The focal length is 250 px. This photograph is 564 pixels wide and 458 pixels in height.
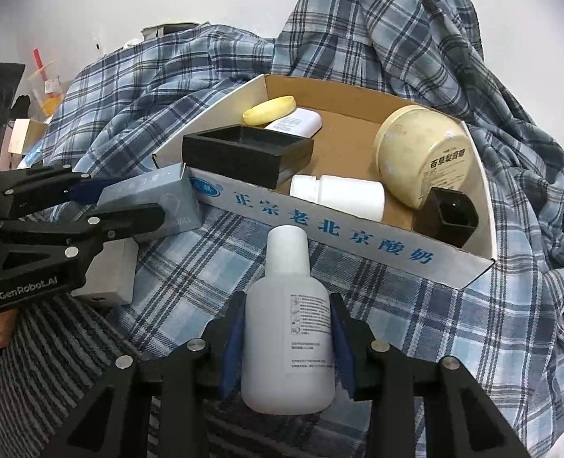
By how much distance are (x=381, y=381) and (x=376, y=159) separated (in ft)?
0.484

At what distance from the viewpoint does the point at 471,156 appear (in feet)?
0.438

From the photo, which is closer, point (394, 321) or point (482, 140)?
point (394, 321)

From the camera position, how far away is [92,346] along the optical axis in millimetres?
92

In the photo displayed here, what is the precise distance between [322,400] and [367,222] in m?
0.086

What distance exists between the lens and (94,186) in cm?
13.3

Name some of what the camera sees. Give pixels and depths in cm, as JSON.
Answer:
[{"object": "black hexagonal cap", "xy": [451, 216], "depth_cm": 12.2}, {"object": "small white bottle", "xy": [339, 196], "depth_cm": 14.0}, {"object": "black open box", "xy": [245, 154], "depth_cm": 13.0}, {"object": "cream jar", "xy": [422, 156], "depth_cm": 12.6}, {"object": "white plastic bottle", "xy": [288, 328], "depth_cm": 8.7}, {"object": "yellow lid", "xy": [269, 109], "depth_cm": 23.3}]

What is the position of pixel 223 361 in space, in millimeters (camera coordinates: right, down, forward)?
(-19, 43, 71)

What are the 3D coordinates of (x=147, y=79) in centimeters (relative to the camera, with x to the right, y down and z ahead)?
(-21.3, -23.9, 29.6)

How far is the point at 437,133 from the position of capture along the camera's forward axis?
12.1 cm

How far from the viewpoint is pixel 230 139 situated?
0.592ft

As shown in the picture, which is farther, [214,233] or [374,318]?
[214,233]

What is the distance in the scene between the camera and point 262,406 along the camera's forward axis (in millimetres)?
74

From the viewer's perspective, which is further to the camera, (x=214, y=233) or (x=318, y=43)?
(x=318, y=43)

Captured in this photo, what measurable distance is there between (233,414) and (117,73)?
456 mm

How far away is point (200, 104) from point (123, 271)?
217mm

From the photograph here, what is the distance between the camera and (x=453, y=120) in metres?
0.193

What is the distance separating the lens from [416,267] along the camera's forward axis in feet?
0.430
